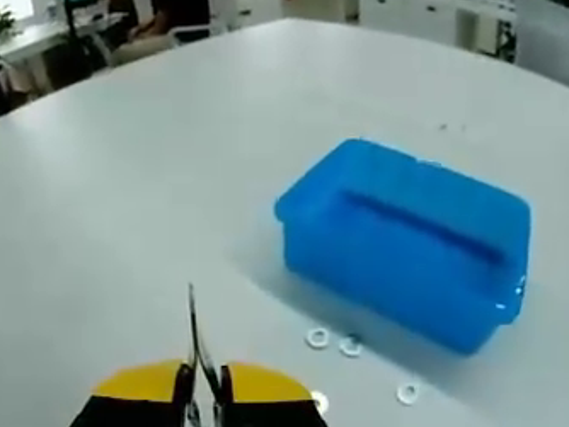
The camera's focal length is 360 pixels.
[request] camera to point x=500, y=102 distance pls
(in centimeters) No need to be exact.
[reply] About 53 cm.
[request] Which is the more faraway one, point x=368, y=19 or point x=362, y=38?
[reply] Point x=368, y=19.
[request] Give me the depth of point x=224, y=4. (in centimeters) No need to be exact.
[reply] About 301 cm.
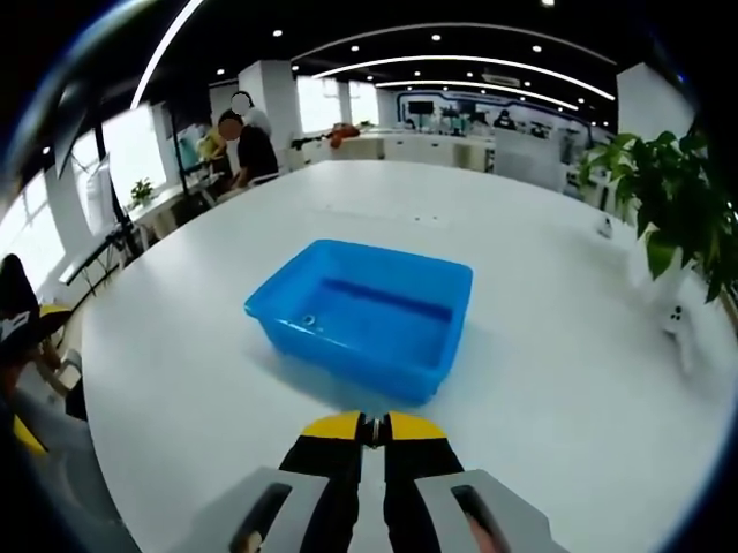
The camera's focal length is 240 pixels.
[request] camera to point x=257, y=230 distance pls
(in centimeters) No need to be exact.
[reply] About 43 cm.
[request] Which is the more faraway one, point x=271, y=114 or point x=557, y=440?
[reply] Point x=271, y=114.
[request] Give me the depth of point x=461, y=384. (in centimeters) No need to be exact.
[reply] About 17 cm.
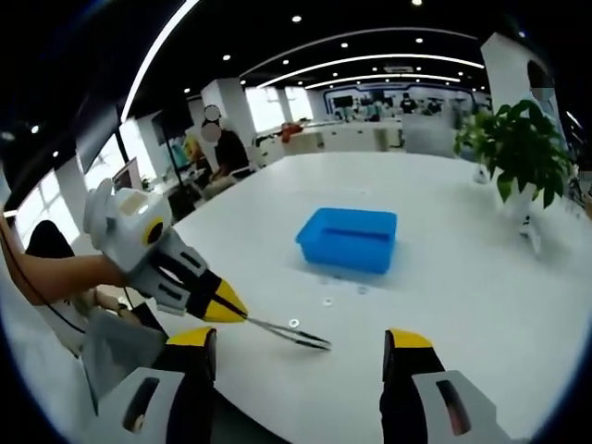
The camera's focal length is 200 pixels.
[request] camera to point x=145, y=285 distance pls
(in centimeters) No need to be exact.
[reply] About 14 cm.
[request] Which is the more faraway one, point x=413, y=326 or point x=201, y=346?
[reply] Point x=413, y=326.
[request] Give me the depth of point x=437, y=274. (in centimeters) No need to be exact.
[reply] About 26 cm.
